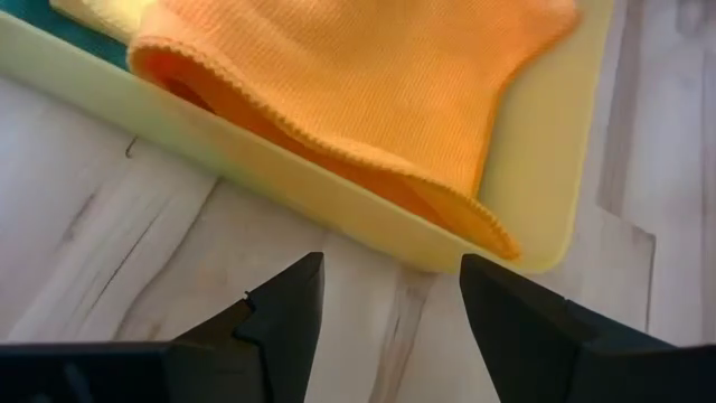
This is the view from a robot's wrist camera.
Operator: How far does pixel (602, 324) sit from pixel (340, 362)? (Unit: m) Roughly is fine. Tell me briefly.
Robot: Pixel (340, 362) and pixel (602, 324) sit about 0.11 meters from each other.
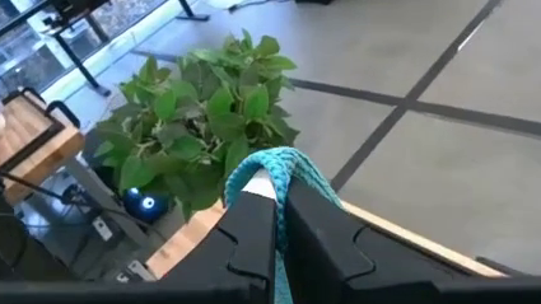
Operator: How far does pixel (189, 144) sit from pixel (500, 251)? (Unit: m) Roughly is fine. Tell me briefly.
Robot: Pixel (500, 251) and pixel (189, 144) sit about 1.46 meters from each other.
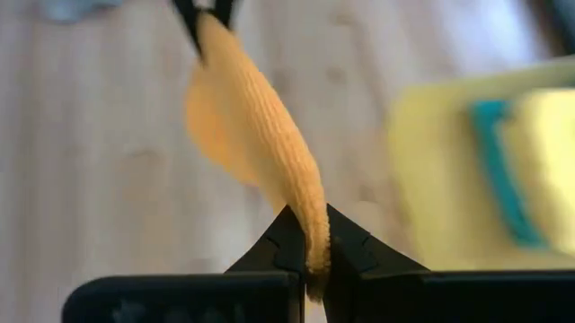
Operator: How far does pixel (365, 265) sit from the teal towel seen at (496, 170)? (Unit: m) Roughly is fine. Tell me briefly.
Robot: The teal towel seen at (496, 170) and pixel (365, 265) sit about 0.32 meters from each other.
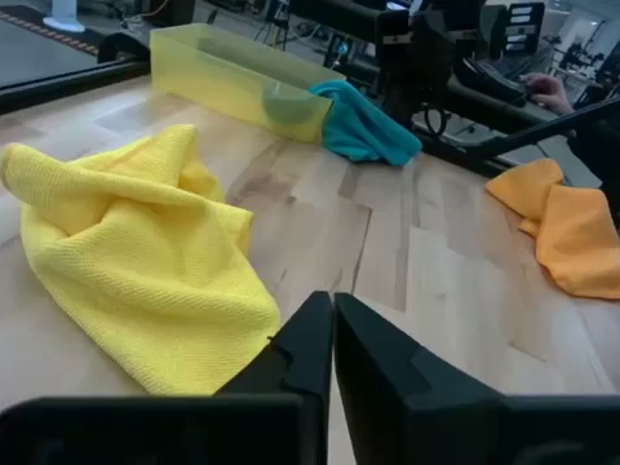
Operator: How far does pixel (437, 376) sit from pixel (34, 354)? (Unit: m) Roughly is fine. Tell me briefly.
Robot: Pixel (34, 354) and pixel (437, 376) sit about 0.23 meters from each other.
